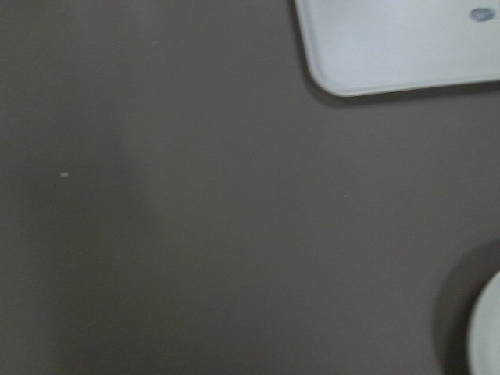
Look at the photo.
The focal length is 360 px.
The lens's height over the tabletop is 13.6 inches.
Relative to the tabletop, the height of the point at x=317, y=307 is 0.0 inches.
